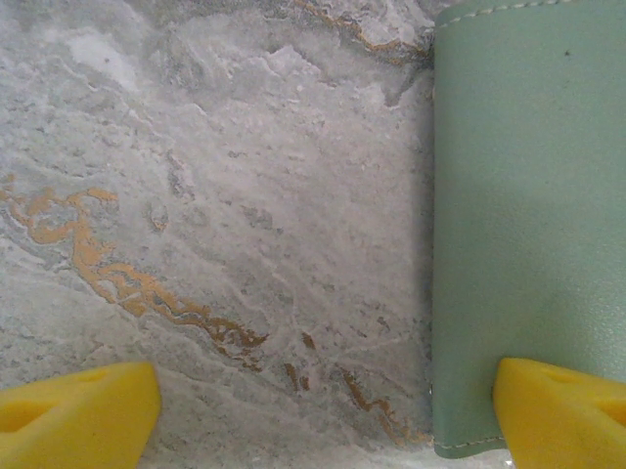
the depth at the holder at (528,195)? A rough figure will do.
3 in
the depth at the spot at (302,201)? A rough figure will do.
4 in
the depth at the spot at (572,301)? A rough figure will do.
3 in
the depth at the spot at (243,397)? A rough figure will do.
4 in
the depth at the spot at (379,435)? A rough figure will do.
4 in
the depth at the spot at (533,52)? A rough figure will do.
3 in
